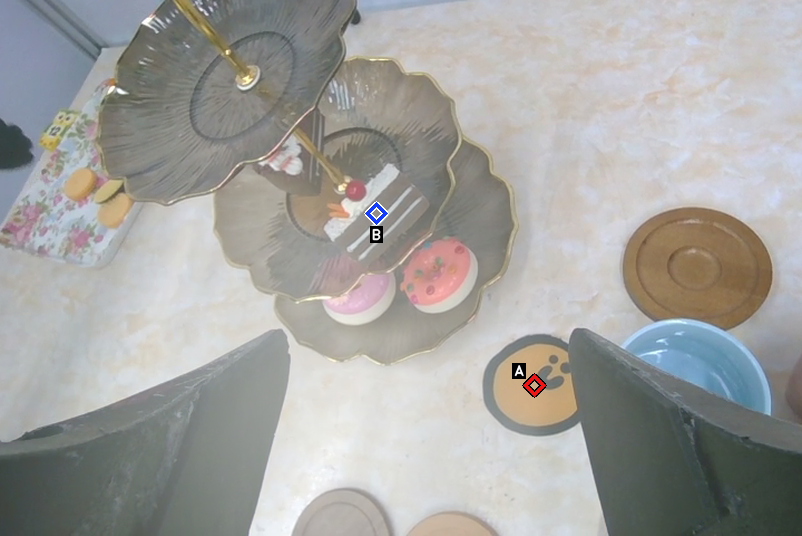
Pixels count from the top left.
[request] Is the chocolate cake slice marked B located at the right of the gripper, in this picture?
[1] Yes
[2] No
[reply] [2]
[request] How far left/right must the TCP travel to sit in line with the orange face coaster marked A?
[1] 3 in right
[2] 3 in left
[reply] [1]
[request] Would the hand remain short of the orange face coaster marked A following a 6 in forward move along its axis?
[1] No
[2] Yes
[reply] [1]
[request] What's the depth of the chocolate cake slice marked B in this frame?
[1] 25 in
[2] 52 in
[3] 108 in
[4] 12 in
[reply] [4]
